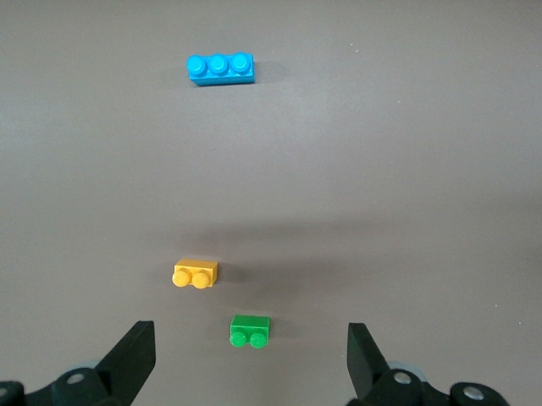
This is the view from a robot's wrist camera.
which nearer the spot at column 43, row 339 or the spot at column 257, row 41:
the spot at column 257, row 41
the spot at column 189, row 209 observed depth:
54 cm
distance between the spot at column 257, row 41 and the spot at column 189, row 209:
29 cm
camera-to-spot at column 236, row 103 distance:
52 cm
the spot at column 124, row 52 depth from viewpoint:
51 cm
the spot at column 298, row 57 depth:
50 cm
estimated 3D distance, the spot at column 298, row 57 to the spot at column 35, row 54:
41 cm
